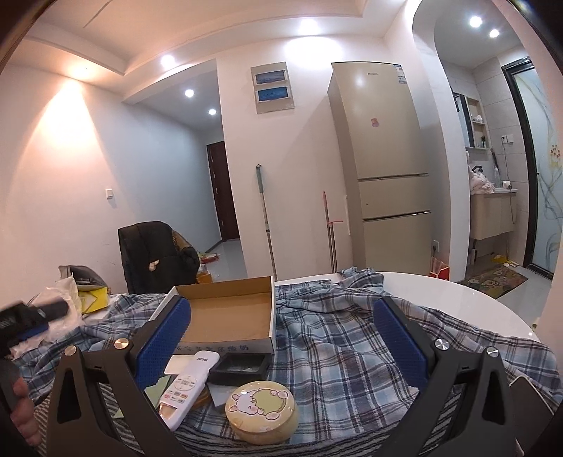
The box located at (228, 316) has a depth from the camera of 39.8 centimetres.
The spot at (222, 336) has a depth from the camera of 34.2 centimetres.
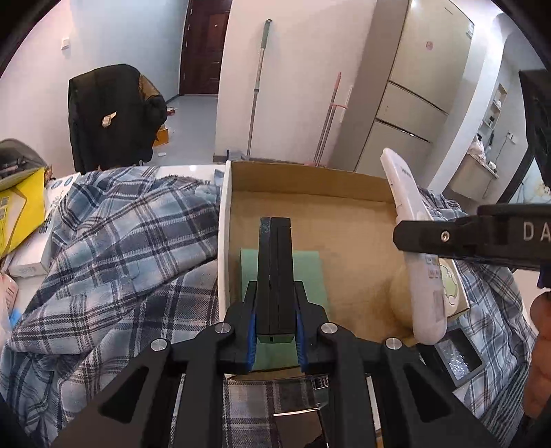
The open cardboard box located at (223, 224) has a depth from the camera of 14.9 centimetres.
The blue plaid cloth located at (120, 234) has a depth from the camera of 15.6 centimetres.
